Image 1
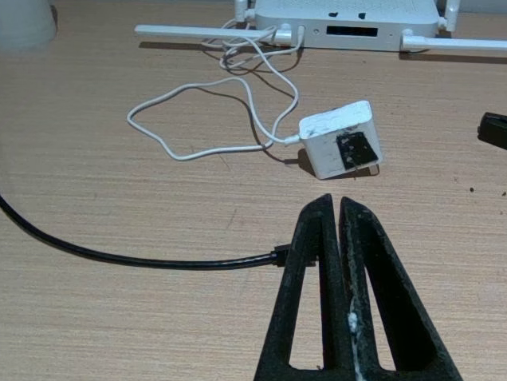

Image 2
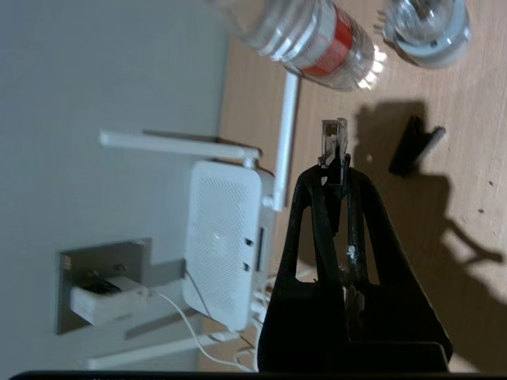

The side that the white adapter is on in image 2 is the left.
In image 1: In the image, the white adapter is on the right.
